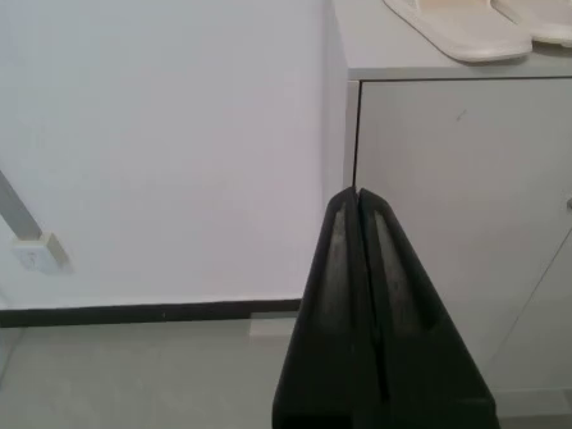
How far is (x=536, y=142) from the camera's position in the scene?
250 mm

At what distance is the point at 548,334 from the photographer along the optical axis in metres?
0.418

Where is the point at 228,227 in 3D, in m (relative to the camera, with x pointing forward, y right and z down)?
(0.575, -0.078, 0.017)

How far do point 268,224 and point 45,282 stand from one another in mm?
359

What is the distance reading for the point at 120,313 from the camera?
69.8 cm

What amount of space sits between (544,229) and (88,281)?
0.613 meters

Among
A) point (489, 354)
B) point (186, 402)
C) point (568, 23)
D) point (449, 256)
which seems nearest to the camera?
point (568, 23)

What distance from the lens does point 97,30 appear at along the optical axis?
0.411 metres

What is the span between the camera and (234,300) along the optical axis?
0.687 meters

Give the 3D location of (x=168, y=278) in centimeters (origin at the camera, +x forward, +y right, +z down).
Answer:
(64.9, -17.9, 9.7)

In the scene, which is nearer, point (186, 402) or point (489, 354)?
point (489, 354)

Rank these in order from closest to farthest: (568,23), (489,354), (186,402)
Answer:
(568,23)
(489,354)
(186,402)

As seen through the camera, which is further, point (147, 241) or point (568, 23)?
point (147, 241)

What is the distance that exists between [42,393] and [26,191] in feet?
1.072

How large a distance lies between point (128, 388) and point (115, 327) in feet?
0.369

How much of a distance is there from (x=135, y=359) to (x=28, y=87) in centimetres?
43.1

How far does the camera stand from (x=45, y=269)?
24.10 inches

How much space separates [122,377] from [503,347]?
0.554 metres

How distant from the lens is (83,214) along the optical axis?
561 mm

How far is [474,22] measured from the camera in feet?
0.757

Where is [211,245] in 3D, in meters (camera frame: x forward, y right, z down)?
(0.599, -0.105, 0.043)

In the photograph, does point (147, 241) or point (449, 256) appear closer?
point (449, 256)

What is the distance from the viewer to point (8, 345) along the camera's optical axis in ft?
2.330
